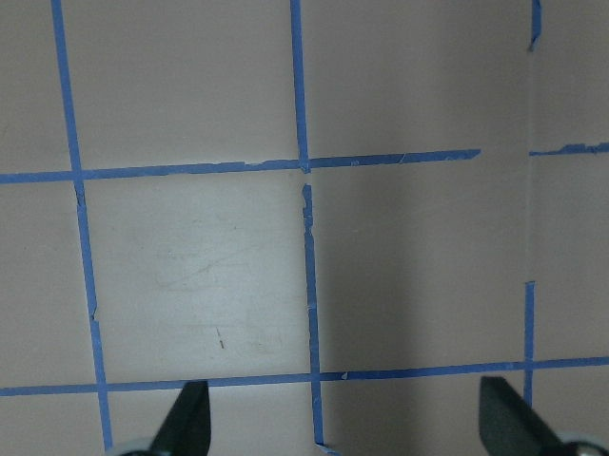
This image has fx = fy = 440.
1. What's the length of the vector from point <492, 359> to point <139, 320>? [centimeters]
39.7 centimeters
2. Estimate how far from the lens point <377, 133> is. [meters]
0.460 meters
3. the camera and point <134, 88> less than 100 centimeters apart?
yes
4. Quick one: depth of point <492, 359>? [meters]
0.497 meters
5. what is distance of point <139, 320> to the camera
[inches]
19.2 inches
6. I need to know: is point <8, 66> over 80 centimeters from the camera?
no
